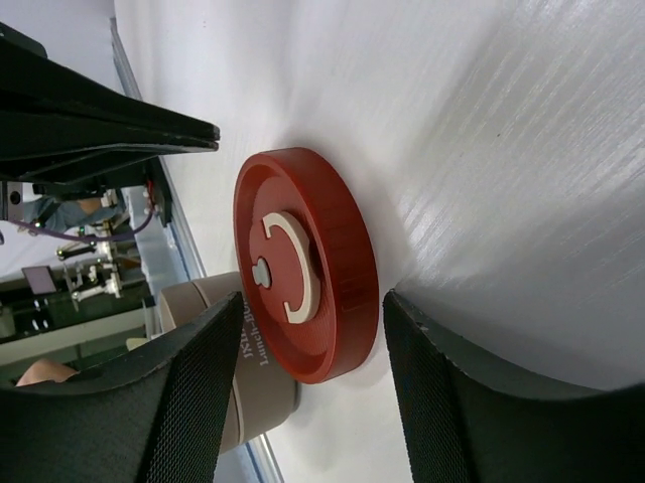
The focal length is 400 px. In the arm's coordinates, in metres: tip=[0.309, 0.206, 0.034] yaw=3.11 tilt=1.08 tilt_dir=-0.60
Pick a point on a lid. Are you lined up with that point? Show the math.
Lid: at (333, 243)
Going straight down, the gripper lands at: (324, 294)
Offset right in the picture ≈ -0.001 m
Offset up in the picture ≈ 0.021 m
Picture right, in the arm's axes = (cos(yaw), sin(yaw)) = (cos(3.11), sin(3.11)) = (-1.000, 0.032)
Picture up, in the arm's axes = (-sin(yaw), cos(yaw)) = (-0.032, -1.000)
Move = offset right · picture right + offset up · picture up = -0.001 · (-1.000, 0.032) + 0.021 · (-0.032, -1.000) = (0.000, -0.021) m
New position = tip + move = (0.309, 0.206) + (0.000, -0.021) = (0.309, 0.185) m
Distance to move = √(0.000² + (-0.021)²) = 0.021 m
Lined up (within 0.02 m)? 0.021 ≥ 0.02, so no
